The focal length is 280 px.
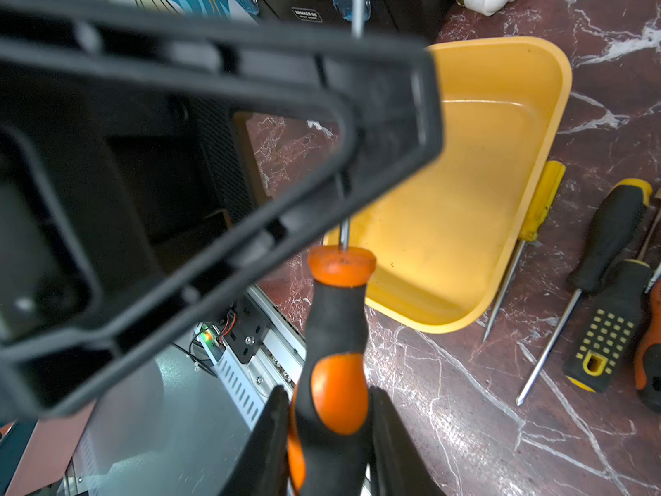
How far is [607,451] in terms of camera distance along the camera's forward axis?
0.200 m

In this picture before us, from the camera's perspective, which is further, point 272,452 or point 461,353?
point 461,353

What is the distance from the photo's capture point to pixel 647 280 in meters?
0.196

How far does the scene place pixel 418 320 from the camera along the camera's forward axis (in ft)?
0.751

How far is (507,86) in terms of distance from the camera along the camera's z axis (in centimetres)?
26.9

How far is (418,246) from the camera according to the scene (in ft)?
0.986

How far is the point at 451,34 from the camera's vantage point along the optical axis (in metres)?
0.337

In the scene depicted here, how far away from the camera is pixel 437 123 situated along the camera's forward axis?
0.042 metres

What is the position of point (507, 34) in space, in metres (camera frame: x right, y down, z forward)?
(0.195, -0.220, 0.301)

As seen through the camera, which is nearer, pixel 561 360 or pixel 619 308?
pixel 619 308

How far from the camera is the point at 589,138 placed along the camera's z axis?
24.2 centimetres

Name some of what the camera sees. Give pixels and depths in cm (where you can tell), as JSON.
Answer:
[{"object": "orange-and-black rubber-handled screwdriver", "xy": [338, 310]}, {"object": "red-brown marble desktop", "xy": [460, 408], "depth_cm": 25.3}, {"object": "shallow yellow plastic storage box", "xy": [460, 192], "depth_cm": 28.8}]

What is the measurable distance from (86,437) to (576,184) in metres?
0.909

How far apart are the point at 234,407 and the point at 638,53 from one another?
567 millimetres

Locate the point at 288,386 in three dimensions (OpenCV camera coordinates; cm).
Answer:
(-5.4, 16.5, 36.1)

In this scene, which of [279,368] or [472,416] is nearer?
[472,416]

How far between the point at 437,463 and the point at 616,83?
1.162 feet

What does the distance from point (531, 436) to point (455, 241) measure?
162 millimetres
